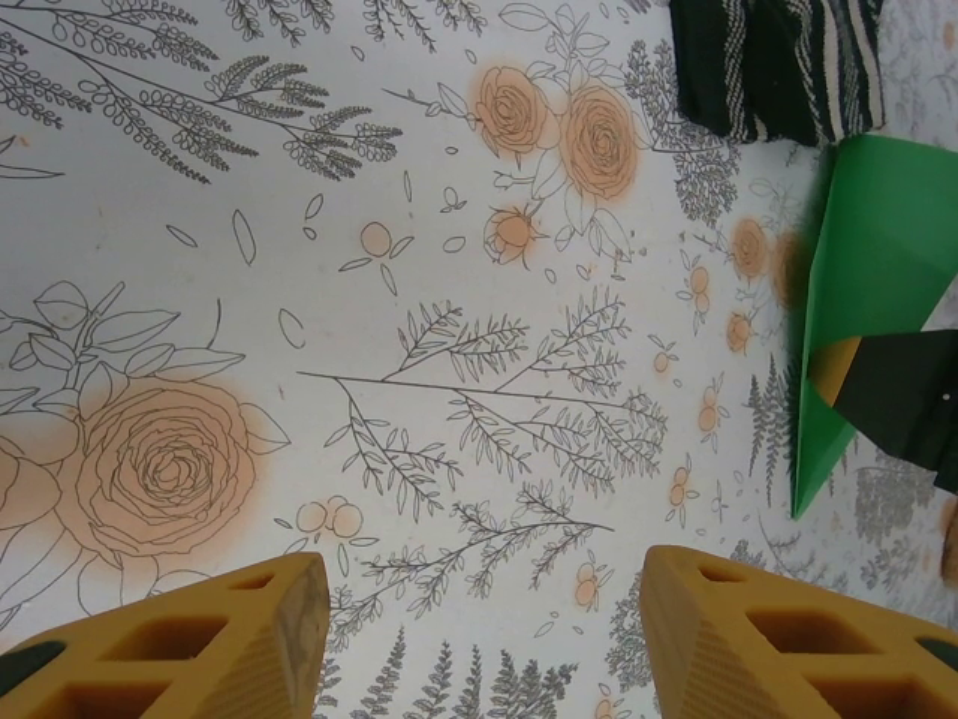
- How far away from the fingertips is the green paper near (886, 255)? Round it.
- Measured from the fingertips, the green paper is 0.30 metres away.
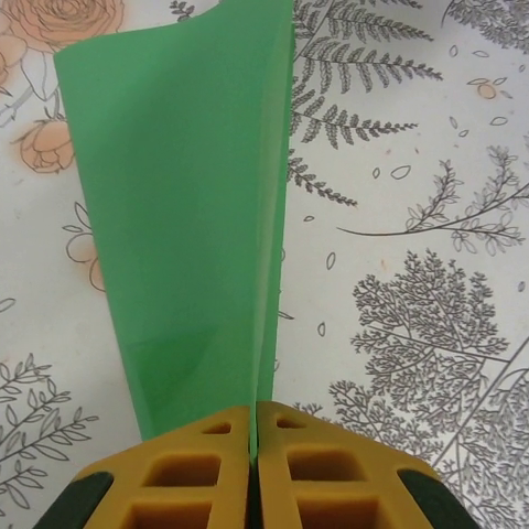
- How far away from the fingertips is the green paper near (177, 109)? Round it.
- Measured from the fingertips, the green paper is 0.09 metres away.
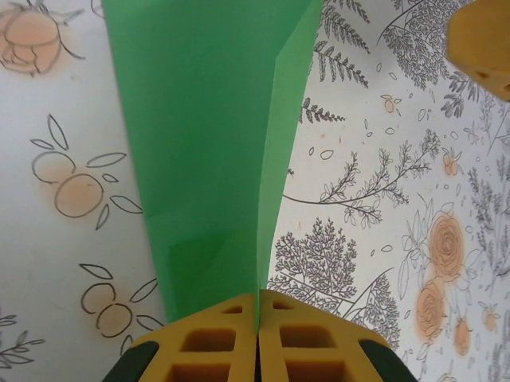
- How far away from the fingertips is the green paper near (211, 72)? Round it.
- Measured from the fingertips, the green paper near (211, 72) is 0.08 metres away.
